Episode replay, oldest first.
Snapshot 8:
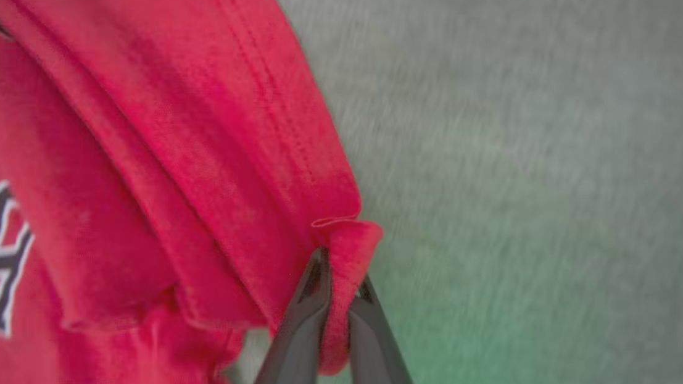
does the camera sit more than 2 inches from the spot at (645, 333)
yes
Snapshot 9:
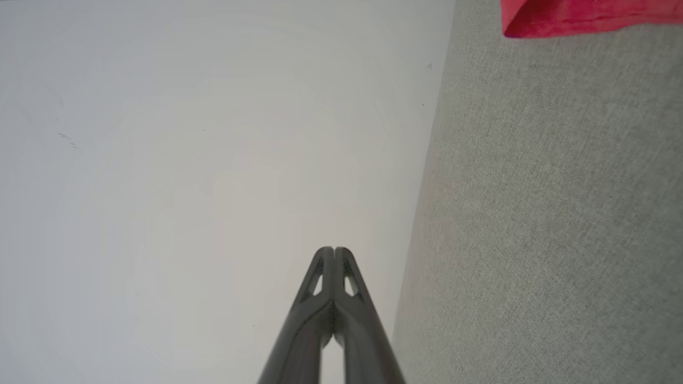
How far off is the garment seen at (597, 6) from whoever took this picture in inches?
5.5 inches
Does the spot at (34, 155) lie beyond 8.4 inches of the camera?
yes
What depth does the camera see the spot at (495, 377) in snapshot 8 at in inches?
3.9 inches
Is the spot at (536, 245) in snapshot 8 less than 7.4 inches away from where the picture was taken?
yes
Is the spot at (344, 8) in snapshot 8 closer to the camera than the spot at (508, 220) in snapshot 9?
yes
